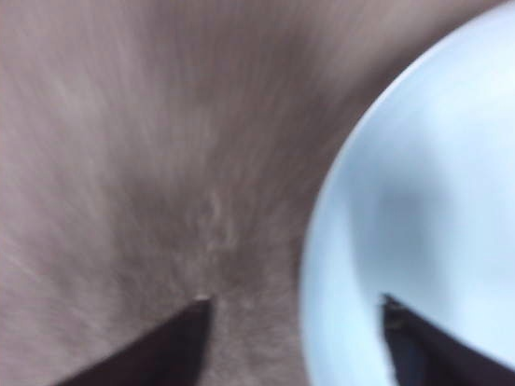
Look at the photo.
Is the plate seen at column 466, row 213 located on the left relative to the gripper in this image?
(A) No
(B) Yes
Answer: A
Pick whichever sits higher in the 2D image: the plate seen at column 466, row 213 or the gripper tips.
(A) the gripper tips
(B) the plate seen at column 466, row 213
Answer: B
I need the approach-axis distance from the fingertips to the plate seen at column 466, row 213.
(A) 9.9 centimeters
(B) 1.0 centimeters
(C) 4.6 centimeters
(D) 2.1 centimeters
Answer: C
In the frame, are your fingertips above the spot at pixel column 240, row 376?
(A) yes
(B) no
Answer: A
